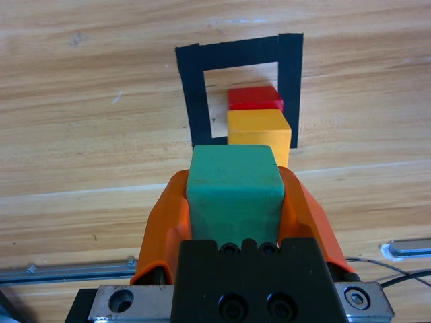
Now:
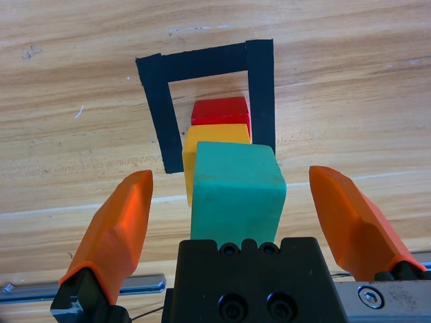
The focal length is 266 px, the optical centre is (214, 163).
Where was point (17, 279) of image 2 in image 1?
[40, 260]
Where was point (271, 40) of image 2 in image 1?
[302, 34]
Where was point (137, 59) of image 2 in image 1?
[176, 48]
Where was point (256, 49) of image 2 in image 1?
[287, 42]
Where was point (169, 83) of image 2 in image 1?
[204, 72]
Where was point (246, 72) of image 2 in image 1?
[276, 63]
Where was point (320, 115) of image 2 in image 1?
[341, 105]
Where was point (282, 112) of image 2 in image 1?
[307, 101]
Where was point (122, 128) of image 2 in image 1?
[157, 114]
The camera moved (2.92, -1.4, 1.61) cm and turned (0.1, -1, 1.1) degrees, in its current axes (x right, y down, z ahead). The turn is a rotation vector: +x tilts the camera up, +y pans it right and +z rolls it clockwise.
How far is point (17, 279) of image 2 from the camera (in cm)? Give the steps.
Match in image 1: (40, 260)
Lens distortion: small
Without the rotation = (40, 260) rotated by (-0.1, 1, -1.1) degrees = (48, 263)
Disparity in x = 48 - 17 = 31 px
Pixels from centre = 48 - 214 = -166 px
Depth = (focal length · move right - pixels from centre · move ahead) / disparity = (266 · 2.92 - (-166) · 1.61) / 31 = (776.72 - (-267.26)) / 31 = 1043.98 / 31 = 33.7 cm
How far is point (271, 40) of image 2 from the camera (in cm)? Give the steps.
Match in image 1: (302, 34)
Lens distortion: small
Without the rotation = (302, 34) rotated by (-0.1, 1, -1.1) degrees = (305, 32)
Disparity in x = 305 - 271 = 34 px
Pixels from centre = 305 - 214 = 91 px
Depth = (focal length · move right - pixels from centre · move ahead) / disparity = (266 · 2.92 - 91 · 1.61) / 34 = (776.72 - 146.51) / 34 = 630.21 / 34 = 18.5 cm
